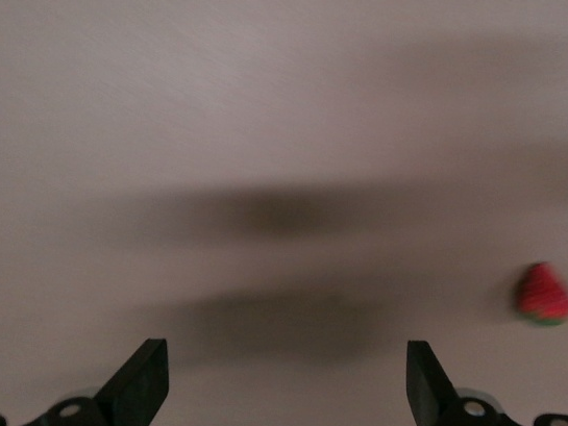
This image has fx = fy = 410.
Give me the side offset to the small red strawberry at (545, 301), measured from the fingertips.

0.157 metres right

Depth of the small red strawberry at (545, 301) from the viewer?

~0.253 metres

